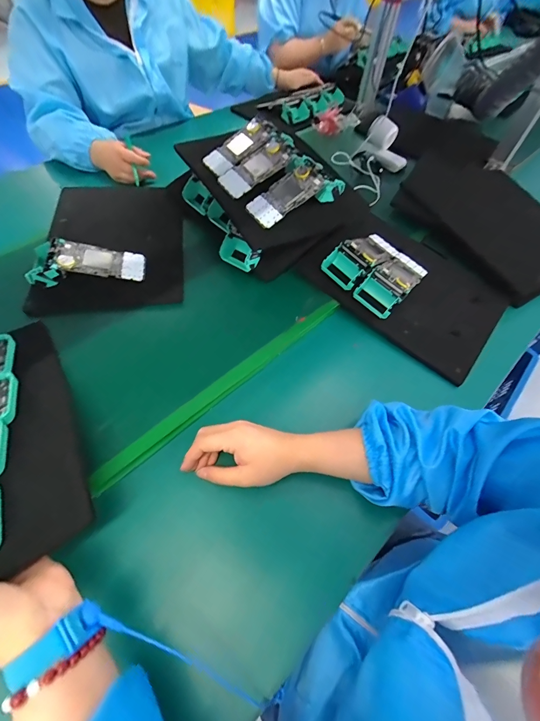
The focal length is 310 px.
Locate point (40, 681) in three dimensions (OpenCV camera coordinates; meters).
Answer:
(-0.164, 0.229, 0.222)

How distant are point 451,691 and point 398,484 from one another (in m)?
0.177

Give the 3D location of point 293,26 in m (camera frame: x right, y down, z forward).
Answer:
(0.085, -1.181, 1.101)

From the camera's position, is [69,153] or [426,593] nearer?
[426,593]

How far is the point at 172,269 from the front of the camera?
1.885ft

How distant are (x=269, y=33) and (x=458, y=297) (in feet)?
4.250

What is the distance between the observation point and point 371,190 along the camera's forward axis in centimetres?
75.1

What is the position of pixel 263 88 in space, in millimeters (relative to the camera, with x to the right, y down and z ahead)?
(-21, -916, 1049)

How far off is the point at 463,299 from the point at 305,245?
0.321m

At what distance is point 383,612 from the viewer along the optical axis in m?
0.365

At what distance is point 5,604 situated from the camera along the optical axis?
24.1 cm

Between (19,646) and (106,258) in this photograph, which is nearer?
(19,646)

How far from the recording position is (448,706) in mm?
187

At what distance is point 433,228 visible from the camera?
0.646 metres

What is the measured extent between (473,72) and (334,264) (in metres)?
0.972

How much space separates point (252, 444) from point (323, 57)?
157.7 centimetres

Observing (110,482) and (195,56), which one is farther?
(195,56)

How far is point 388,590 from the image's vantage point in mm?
371

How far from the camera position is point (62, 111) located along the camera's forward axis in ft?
2.405

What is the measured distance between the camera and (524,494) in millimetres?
295

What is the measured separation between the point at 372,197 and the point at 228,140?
14.27 inches

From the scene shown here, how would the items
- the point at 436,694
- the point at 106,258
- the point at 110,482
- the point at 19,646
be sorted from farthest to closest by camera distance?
the point at 106,258
the point at 110,482
the point at 19,646
the point at 436,694

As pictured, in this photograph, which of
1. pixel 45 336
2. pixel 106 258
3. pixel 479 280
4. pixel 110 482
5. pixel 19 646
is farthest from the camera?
pixel 479 280
